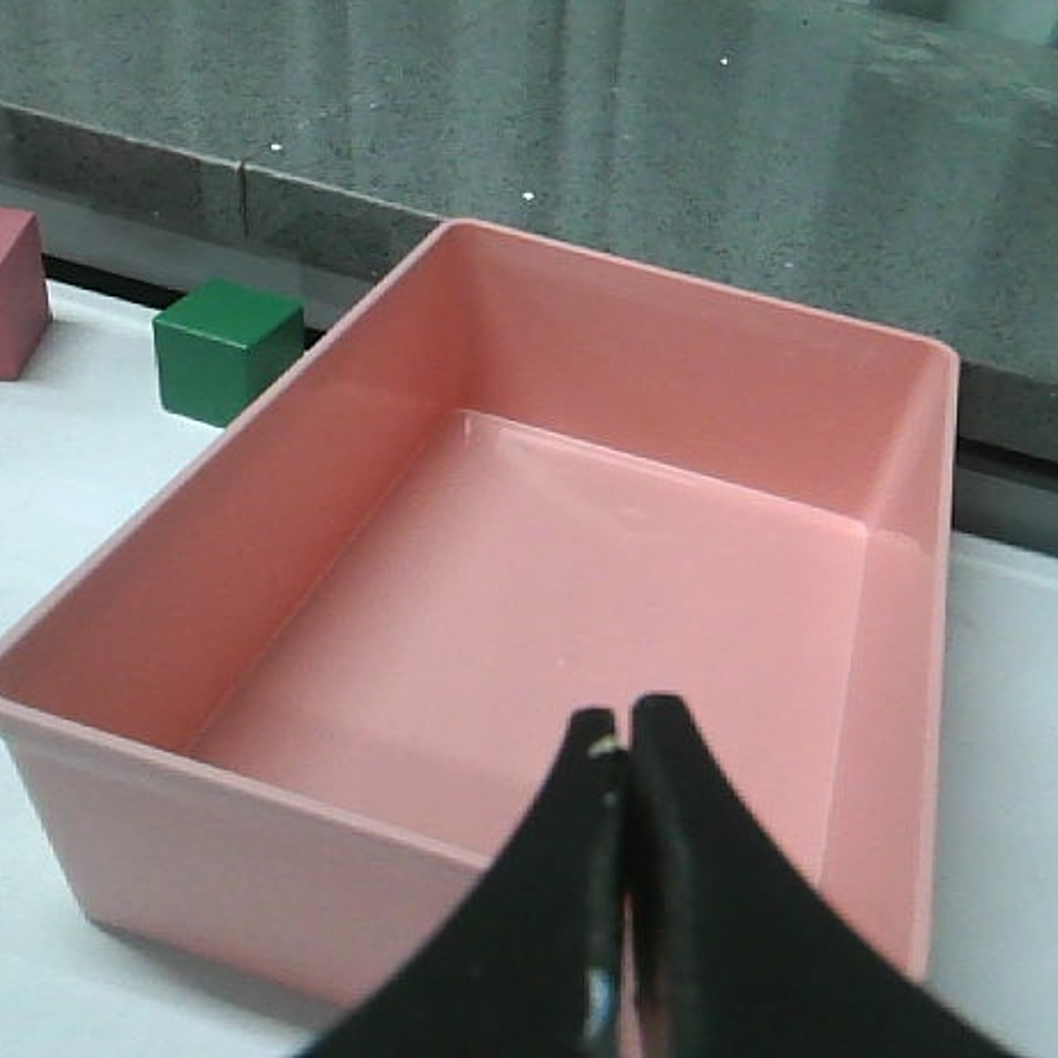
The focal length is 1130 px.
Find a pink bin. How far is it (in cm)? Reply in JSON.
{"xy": [564, 477], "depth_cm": 53.6}
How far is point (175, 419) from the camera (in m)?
0.536
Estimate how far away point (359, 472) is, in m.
0.467
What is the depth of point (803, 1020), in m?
0.063
